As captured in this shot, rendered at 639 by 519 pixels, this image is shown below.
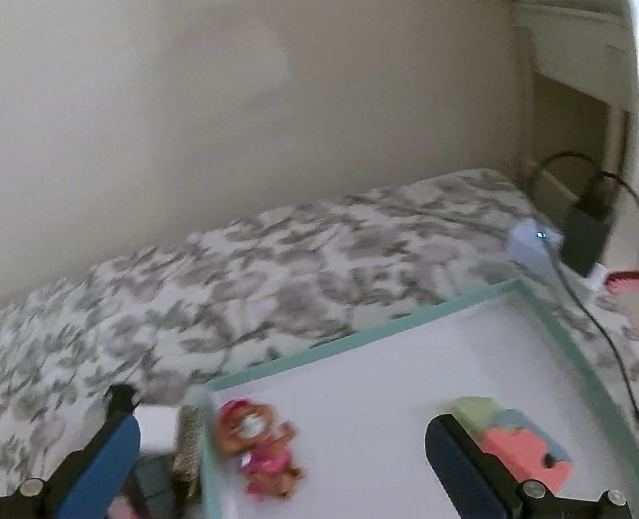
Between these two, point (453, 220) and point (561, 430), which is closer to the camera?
point (561, 430)

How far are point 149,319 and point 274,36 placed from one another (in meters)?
0.400

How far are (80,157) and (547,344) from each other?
2.107 feet

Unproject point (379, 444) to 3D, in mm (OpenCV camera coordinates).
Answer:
(44, 124, 208)

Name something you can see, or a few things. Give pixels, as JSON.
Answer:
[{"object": "tray", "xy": [581, 350]}]

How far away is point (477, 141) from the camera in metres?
0.497

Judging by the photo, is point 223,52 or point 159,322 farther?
point 223,52

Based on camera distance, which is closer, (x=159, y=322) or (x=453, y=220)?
(x=159, y=322)

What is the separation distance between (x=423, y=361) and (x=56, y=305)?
545mm

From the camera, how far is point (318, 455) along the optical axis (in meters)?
0.209

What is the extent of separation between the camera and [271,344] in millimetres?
297

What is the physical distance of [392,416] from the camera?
0.732 ft

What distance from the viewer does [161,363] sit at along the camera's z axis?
0.989 ft

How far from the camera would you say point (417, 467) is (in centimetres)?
19.0

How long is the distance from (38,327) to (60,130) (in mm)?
321

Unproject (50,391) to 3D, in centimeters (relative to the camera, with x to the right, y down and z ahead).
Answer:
(-32.1, 14.7, 29.5)

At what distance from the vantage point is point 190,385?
278 mm

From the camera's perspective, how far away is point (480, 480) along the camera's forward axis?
6.5 cm
